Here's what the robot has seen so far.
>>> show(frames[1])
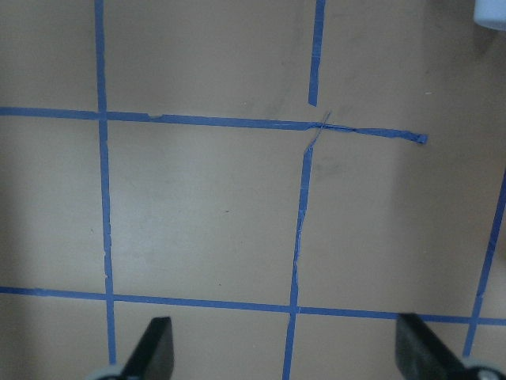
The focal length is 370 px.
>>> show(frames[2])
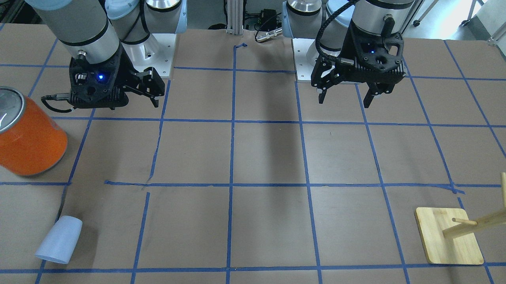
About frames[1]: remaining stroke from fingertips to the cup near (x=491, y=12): 21.3 cm
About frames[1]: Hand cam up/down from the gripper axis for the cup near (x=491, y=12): Up
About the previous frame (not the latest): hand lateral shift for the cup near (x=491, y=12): Right 21.3 cm
